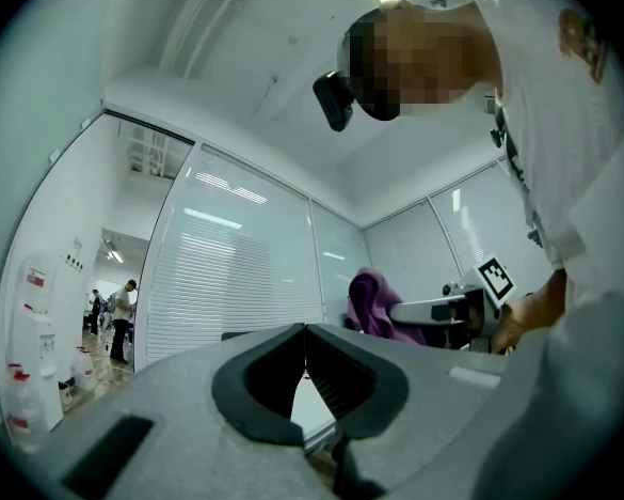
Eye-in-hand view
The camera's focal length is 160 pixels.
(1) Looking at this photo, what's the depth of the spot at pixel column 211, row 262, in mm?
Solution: 867
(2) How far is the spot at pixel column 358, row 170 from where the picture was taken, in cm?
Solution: 288
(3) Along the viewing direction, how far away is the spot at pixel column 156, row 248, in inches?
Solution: 25
